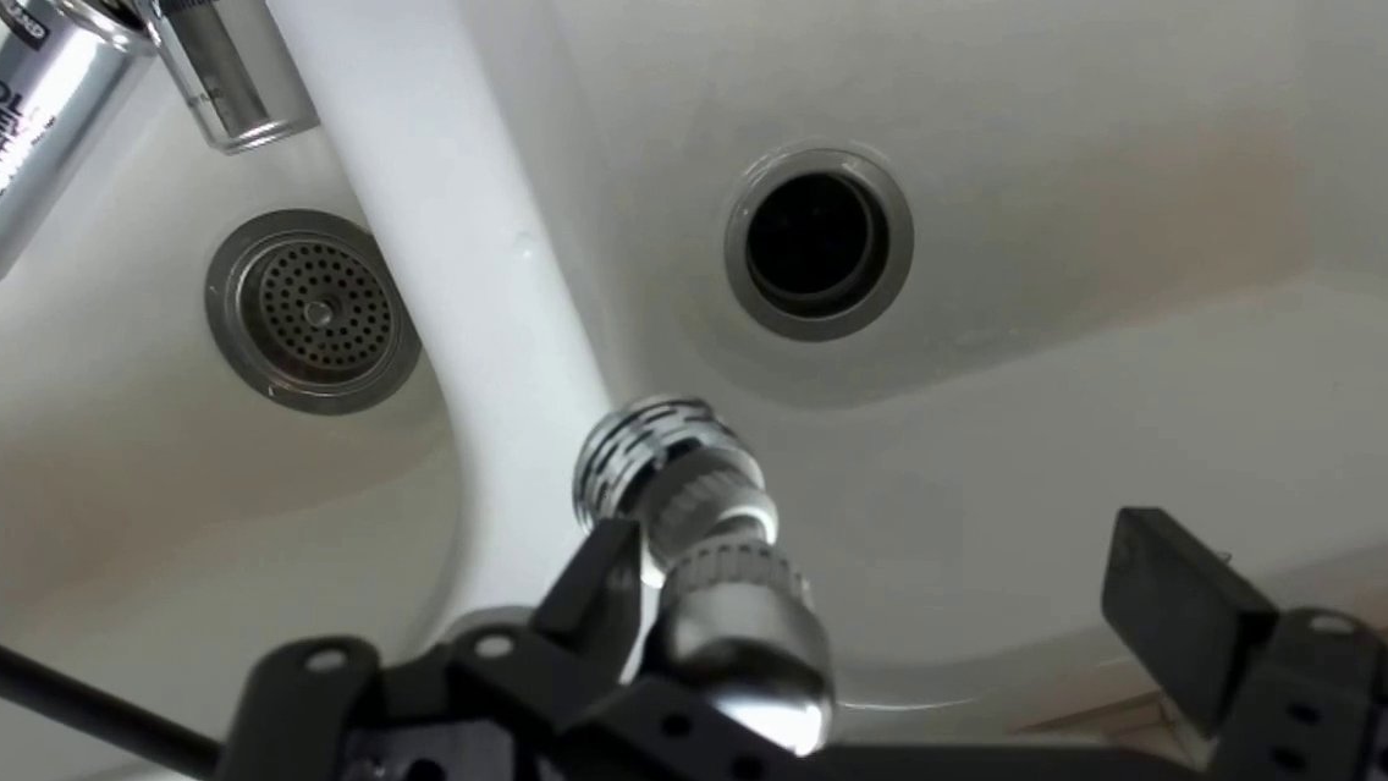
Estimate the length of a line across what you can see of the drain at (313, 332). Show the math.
True size ≈ 11.5 cm
Endpoints: (263, 215), (348, 413)
Size in the image = sqrt((348 - 263)^2 + (413 - 215)^2) = 215 px
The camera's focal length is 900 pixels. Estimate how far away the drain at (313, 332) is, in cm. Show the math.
Depth = focal length * true size / size in the image = 900 * 11.5 / 215 = 48.1 cm
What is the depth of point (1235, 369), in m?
0.524
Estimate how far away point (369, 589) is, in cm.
46.5
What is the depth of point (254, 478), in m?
0.524
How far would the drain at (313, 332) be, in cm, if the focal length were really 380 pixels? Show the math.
Depth = focal length * true size / size in the image = 380 * 11.5 / 215 = 20.3 cm
